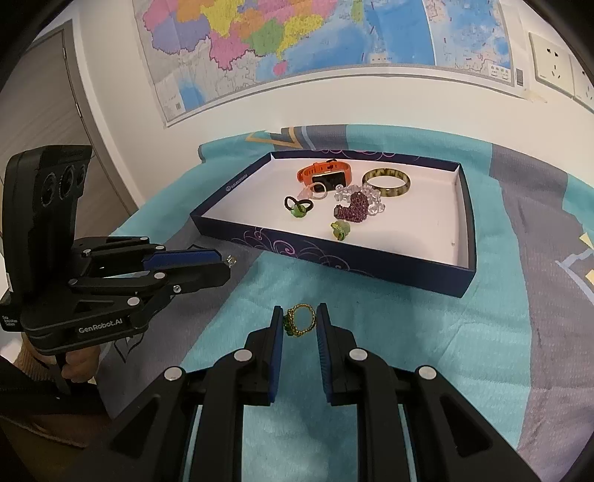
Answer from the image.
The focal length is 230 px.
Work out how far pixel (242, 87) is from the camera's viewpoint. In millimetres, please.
It's roughly 387mm from the lens.

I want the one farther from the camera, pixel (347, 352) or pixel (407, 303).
Pixel (407, 303) is more distant.

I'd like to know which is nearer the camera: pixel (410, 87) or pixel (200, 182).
Pretty sure it's pixel (410, 87).

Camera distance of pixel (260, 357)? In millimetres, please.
It's about 80mm away.

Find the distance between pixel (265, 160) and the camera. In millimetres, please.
Its depth is about 351mm.

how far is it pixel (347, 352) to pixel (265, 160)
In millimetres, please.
roughly 341mm

